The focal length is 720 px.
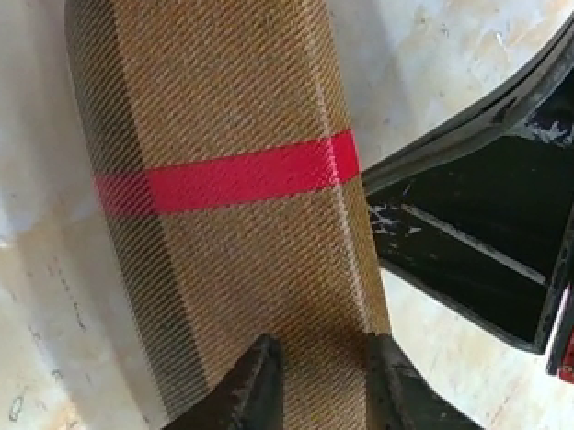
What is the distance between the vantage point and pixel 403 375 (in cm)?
11.6

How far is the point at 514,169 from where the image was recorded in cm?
17.2

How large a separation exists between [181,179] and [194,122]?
1.3 cm

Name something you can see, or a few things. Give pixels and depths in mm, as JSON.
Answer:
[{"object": "open brown case", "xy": [229, 168], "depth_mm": 151}]

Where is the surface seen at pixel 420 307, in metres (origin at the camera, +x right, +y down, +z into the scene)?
(0.050, 0.035, 0.265)

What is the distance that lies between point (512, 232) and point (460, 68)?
0.104m

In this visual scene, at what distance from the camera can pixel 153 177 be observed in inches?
6.12

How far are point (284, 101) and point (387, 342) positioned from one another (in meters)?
0.053

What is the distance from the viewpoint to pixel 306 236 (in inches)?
6.00

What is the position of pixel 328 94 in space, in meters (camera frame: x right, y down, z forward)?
(0.009, -0.025, 0.150)

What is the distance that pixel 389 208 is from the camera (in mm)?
203

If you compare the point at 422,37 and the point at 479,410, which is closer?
the point at 422,37

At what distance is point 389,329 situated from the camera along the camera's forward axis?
163 mm

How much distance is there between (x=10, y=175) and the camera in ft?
0.596

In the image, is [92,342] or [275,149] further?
[92,342]

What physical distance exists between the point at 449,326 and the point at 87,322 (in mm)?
142

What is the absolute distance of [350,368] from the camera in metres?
0.156

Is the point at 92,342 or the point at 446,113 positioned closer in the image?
the point at 92,342
